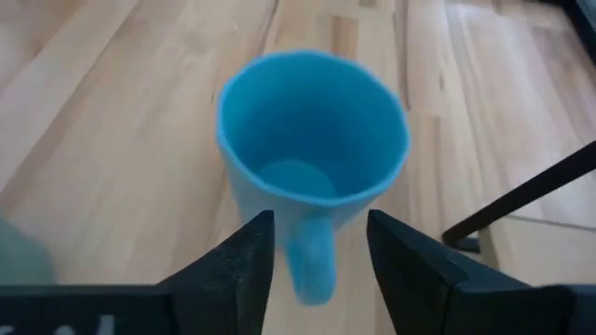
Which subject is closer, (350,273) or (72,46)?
(350,273)

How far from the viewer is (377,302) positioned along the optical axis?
0.628ft

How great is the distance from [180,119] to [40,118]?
100 mm

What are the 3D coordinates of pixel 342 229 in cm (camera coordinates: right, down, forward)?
(3.2, 4.3, 21.3)

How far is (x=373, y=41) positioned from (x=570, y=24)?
0.302 m

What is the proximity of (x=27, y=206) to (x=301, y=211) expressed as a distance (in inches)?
7.35

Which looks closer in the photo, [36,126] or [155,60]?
[36,126]

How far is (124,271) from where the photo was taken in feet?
0.586

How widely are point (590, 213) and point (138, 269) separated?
354 mm

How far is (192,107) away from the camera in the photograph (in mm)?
247

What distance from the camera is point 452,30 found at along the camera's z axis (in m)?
0.360

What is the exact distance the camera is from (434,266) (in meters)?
0.065

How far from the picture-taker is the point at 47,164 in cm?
20.5

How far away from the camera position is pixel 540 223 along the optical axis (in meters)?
0.185

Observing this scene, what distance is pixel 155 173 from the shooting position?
0.213 m

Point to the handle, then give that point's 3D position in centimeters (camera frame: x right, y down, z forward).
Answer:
(312, 261), at (0.6, 3.7, 12.1)

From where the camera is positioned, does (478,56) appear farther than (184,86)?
Yes

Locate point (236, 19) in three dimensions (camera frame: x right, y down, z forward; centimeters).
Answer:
(-6.4, -15.7, 31.2)
